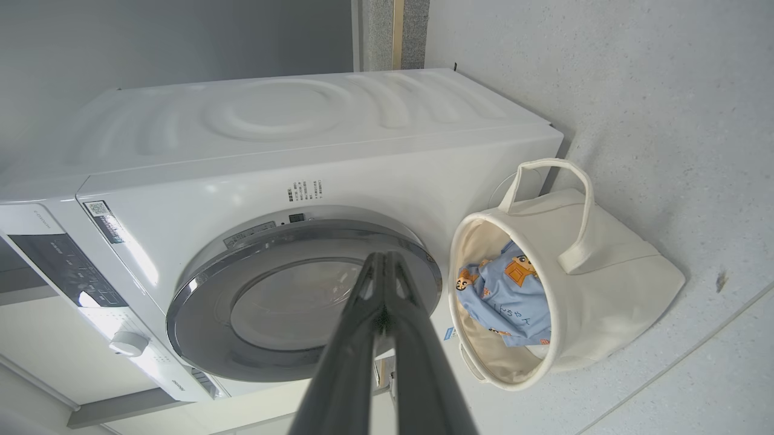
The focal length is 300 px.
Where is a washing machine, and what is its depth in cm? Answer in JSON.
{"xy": [202, 204], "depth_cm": 41.2}
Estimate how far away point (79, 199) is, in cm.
34.6
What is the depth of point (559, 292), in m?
0.357
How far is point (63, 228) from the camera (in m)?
0.362
